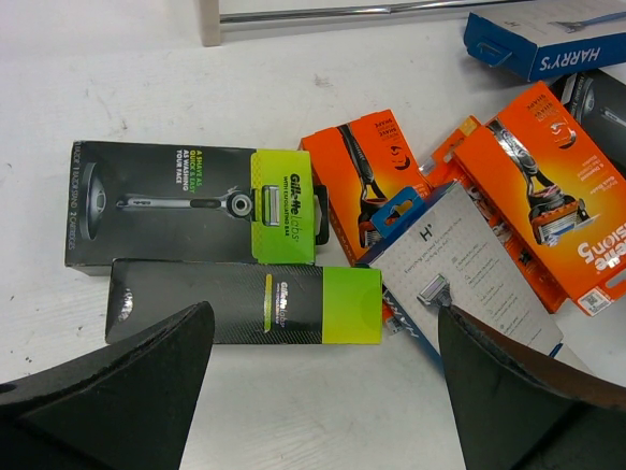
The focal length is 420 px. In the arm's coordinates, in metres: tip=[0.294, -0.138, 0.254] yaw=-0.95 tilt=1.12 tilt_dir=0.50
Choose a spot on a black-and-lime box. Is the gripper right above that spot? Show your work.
Black-and-lime box: at (191, 203)
Spot straight below the gripper: (284, 331)
Offset right in the picture ~ -0.071 m
Offset up in the picture ~ 0.098 m
Picture right, in the arm's axes = (cos(yaw), sin(yaw)) = (cos(-0.95), sin(-0.95)) = (0.582, -0.813)
Picture up, in the arm's axes = (-sin(yaw), cos(yaw)) = (0.813, 0.582)
Move = offset right * picture right + offset up * picture up = -0.071 * (0.582, -0.813) + 0.098 * (0.813, 0.582) = (0.038, 0.115) m
Goal = tip + move = (0.294, -0.138) + (0.038, 0.115) = (0.332, -0.023) m
Length of the move = sqrt(0.038**2 + 0.115**2) = 0.121 m
Lined up (within 0.02 m)? 0.121 >= 0.02, so no
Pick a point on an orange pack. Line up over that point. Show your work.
Orange pack: at (556, 190)
Spot straight below the gripper: (284, 331)
Offset right in the picture ~ 0.243 m
Offset up in the picture ~ 0.132 m
Picture right, in the arm's axes = (cos(yaw), sin(yaw)) = (cos(-0.95), sin(-0.95)) = (0.582, -0.813)
Picture up, in the arm's axes = (-sin(yaw), cos(yaw)) = (0.813, 0.582)
Move = offset right * picture right + offset up * picture up = 0.243 * (0.582, -0.813) + 0.132 * (0.813, 0.582) = (0.249, -0.121) m
Goal = tip + move = (0.294, -0.138) + (0.249, -0.121) = (0.543, -0.259) m
Length of the move = sqrt(0.249**2 + (-0.121)**2) = 0.277 m
Lined up to begin with (within 0.02 m)? 0.277 >= 0.02, so no
